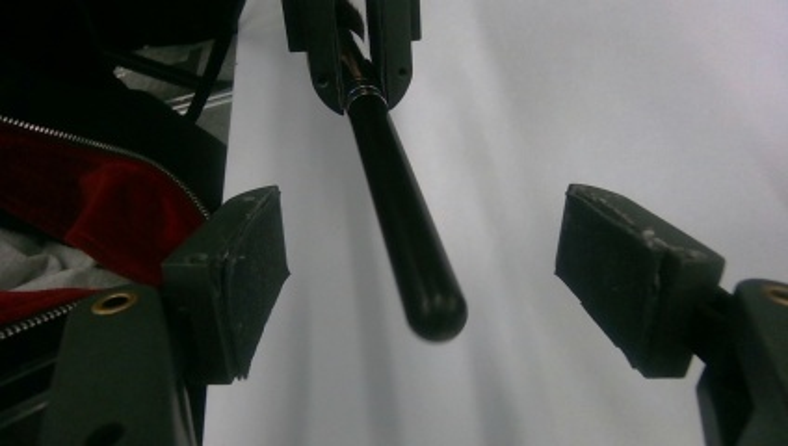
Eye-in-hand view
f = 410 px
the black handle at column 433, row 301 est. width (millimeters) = 10
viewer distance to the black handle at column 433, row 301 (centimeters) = 7.1
